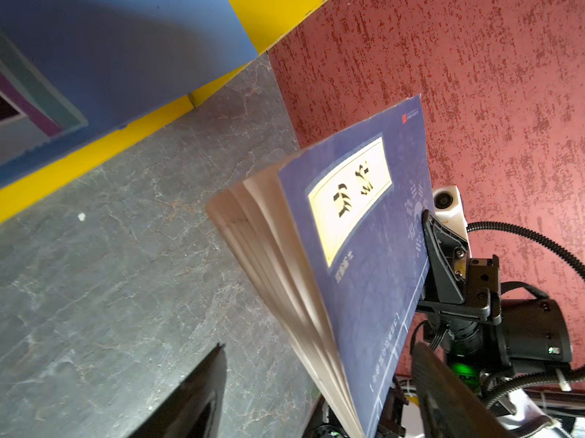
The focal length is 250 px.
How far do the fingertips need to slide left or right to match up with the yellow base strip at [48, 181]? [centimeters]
24.7 cm to the left, roughly.
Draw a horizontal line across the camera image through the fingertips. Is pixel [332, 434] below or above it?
Pixel [332, 434] appears below the fingertips in the camera image.
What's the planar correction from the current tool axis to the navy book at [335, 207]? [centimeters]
It's 0.8 cm to the right and 4.2 cm up in the gripper's frame.
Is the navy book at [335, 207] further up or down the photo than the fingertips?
In the photo, the navy book at [335, 207] appears further up.
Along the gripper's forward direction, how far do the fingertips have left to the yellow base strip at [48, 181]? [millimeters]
I'd say 158 mm.
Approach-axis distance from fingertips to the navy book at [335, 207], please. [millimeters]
Around 40 mm to go.
